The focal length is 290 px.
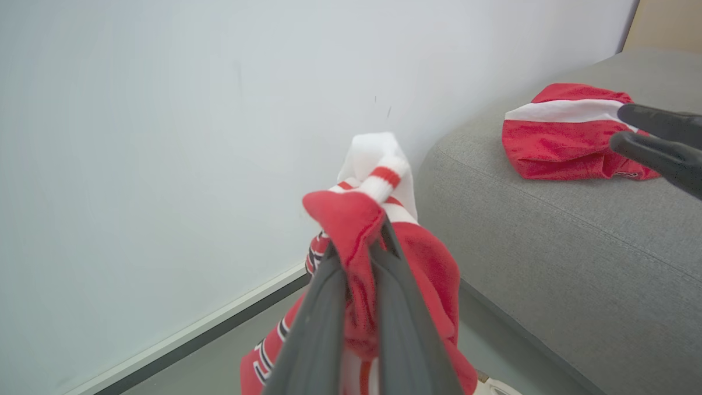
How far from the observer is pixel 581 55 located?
3.188ft

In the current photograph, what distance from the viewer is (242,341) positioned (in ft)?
1.85

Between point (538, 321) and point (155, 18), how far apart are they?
63.8 cm

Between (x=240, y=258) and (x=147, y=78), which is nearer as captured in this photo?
(x=147, y=78)

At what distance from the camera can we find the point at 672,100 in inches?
20.90

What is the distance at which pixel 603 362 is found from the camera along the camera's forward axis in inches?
12.71

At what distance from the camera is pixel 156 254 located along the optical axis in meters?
0.44

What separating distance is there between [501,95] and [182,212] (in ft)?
2.78

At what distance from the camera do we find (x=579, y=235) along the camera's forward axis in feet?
1.10

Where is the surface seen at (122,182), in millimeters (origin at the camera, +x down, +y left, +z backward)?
(-21, 308, -379)

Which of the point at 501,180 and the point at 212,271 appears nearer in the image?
the point at 501,180

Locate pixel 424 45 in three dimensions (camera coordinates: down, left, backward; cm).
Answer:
(-30.9, -15.2, -56.9)

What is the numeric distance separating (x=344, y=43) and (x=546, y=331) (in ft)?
1.78

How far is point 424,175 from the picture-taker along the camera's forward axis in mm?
510

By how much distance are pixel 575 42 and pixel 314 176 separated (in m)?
1.03

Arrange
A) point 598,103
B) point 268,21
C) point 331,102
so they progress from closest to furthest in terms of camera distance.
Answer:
point 598,103 < point 268,21 < point 331,102

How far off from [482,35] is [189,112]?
645 mm

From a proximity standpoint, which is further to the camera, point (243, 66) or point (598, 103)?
point (243, 66)

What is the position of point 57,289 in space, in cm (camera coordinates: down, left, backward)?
(13.0, 41.5, -38.2)

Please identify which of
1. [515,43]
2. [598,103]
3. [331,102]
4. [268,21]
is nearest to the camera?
[598,103]

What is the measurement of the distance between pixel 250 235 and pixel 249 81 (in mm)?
267

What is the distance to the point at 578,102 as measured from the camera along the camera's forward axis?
33.7cm

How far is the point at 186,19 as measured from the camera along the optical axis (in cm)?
34.5
